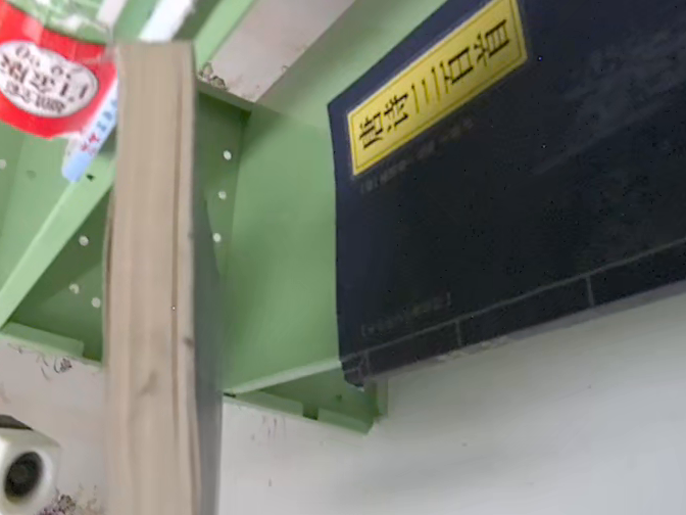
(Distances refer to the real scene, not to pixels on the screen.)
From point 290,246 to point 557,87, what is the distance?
6.89 inches

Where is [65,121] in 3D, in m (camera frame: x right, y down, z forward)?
(-0.063, -0.030, 0.148)

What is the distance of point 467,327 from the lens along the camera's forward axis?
0.261 m

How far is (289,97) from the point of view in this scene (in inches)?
17.50

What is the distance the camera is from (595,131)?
23.9 cm

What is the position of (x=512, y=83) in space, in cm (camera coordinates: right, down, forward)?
(5.5, -5.8, 27.0)

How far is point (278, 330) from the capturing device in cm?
38.0

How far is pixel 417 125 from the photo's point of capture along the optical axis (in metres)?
0.309

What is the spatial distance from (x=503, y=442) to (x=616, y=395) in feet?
0.215

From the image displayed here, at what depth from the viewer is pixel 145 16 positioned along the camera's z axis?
12.0cm

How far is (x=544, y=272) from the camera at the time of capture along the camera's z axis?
0.242 meters

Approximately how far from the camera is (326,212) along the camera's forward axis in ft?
1.210

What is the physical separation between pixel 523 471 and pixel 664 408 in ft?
0.252

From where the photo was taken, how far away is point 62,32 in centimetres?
12.1

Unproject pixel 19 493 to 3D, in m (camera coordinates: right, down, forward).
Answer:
(-0.148, 0.103, 0.292)
